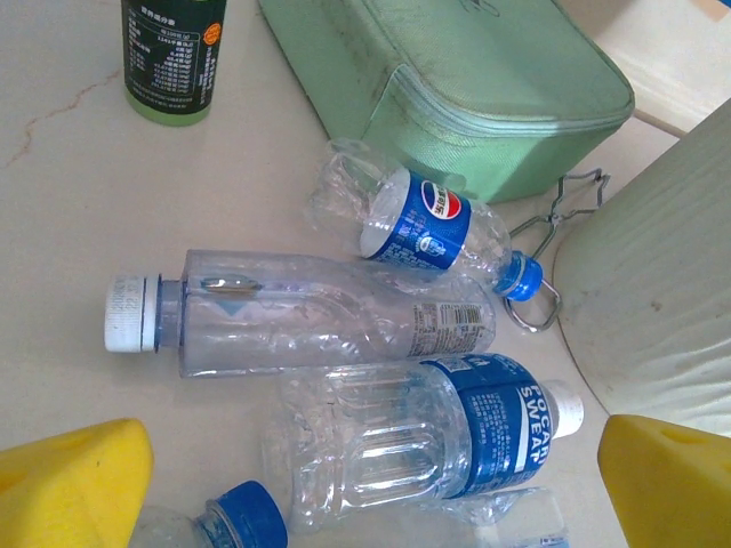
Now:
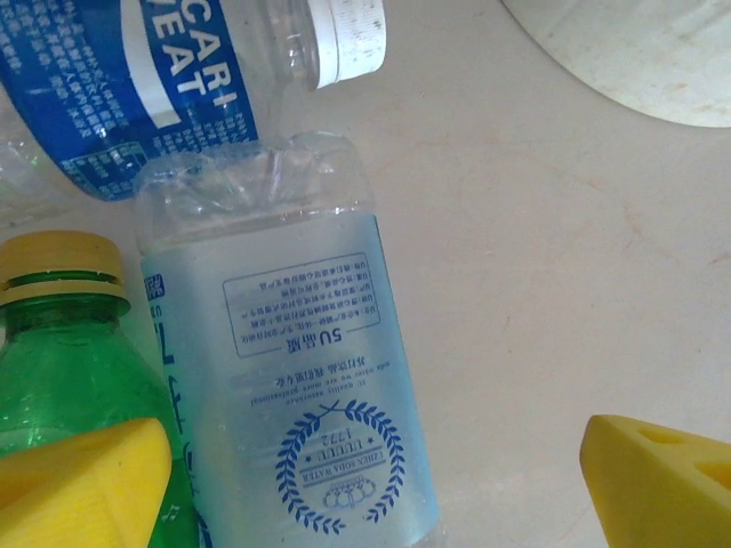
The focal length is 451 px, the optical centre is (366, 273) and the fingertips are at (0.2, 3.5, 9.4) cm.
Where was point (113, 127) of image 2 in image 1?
[500, 471]
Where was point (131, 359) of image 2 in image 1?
out of view
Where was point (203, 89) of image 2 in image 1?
[538, 456]
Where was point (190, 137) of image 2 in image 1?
[519, 476]
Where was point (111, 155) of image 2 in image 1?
[489, 483]
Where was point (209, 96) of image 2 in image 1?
[538, 459]
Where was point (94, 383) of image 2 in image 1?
out of view
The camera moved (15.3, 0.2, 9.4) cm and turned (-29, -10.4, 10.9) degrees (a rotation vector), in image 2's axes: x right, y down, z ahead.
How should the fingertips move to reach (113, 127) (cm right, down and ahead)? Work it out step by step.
Match in image 1: (500, 471)
Lens distortion: small
Without the rotation = (500, 471) rotated by (29, 10.4, -10.9) degrees = (597, 201)
Shift in x = 597 - 113 = 484 px
Pixels from centre = 597 - 366 = 231 px
Depth = (focal length * move right - pixels from centre * move ahead) / shift = (451 * 15.3 - 231 * 9.4) / 484 = (6900.3 - 2171.4) / 484 = 4728.9 / 484 = 9.8 cm
Right of the camera = (x - centre x) * depth / focal length = (113 - 366) * 9.8 / 451 = -5.5 cm
Down from the camera = (y - centre y) * depth / focal length = (127 - 273) * 9.8 / 451 = -3.2 cm
Offset = (right, down, depth) - fingertips = (-5.5, -3.2, 9.8) - (0.2, 3.5, 9.4) = (-5.7, -6.7, 0.4) cm
Between the fingers? no
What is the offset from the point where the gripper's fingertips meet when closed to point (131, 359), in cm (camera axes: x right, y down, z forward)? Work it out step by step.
Match in image 1: out of view, so can't triangulate
Depth ~ 12.5 cm
Right of the camera = (x - centre x) * depth / focal length = (131 - 366) * 12.5 / 451 = -6.5 cm
Down from the camera = (y - centre y) * depth / focal length = (359 - 273) * 12.5 / 451 = 2.4 cm
Offset = (right, down, depth) - fingertips = (-6.5, 2.4, 12.5) - (0.2, 3.5, 9.4) = (-6.7, -1.1, 3.1) cm
Between the fingers? no
